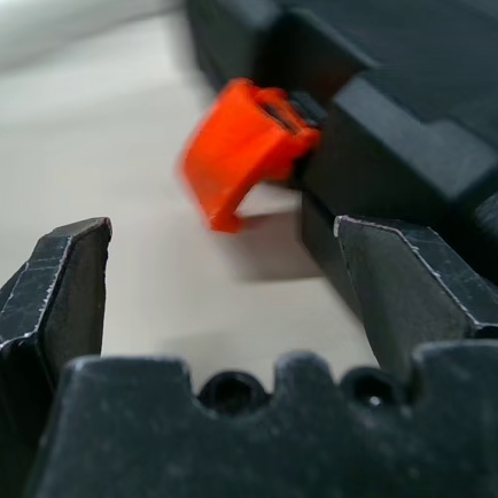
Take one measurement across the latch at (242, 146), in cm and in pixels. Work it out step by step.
Physical size ~ 3.6 cm
Endpoints: (194, 196), (288, 100)
Size in pixels = sqrt((288 - 194)**2 + (196 - 100)**2) = 134 px
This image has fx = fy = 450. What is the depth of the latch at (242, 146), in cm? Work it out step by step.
Distance = focal length * physical size / size in pixels = 450 * 3.6 / 134 = 12.1 cm
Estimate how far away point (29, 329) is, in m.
0.062
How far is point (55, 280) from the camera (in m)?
0.070
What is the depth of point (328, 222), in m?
0.116
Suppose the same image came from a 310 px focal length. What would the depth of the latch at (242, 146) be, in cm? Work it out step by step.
Distance = focal length * physical size / size in pixels = 310 * 3.6 / 134 = 8.3 cm
